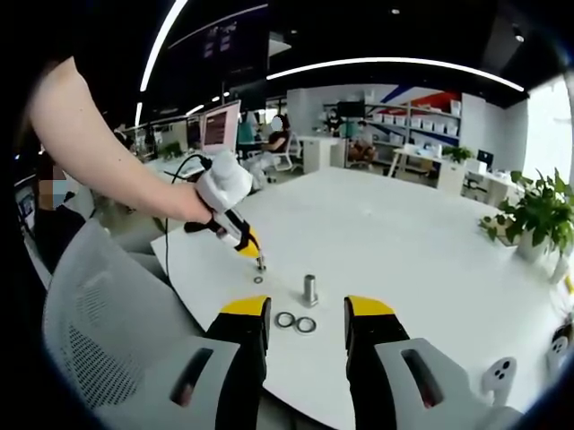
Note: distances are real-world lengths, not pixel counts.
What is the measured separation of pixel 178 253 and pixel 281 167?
2330 mm

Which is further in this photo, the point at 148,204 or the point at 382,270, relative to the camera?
the point at 382,270

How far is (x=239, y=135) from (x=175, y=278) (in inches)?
76.64

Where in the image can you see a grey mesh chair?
[108,331]

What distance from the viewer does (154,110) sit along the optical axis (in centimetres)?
347.1

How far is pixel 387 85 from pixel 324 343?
19.891ft

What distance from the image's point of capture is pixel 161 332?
19.5 centimetres

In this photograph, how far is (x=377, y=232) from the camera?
0.531 m

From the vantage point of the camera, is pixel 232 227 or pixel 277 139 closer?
pixel 232 227

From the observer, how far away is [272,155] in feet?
8.178

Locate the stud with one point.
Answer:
(310, 288)

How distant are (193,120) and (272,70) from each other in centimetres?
258.2

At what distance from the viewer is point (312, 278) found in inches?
11.63

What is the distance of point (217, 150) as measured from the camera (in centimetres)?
80.9

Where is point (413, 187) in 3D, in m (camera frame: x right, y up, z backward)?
(0.633, 0.149, -0.923)

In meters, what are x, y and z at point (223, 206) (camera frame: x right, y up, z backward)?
(-0.115, 0.011, -0.265)

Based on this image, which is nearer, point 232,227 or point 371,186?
point 232,227

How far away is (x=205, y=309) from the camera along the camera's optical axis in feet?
0.963

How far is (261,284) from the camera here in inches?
14.32
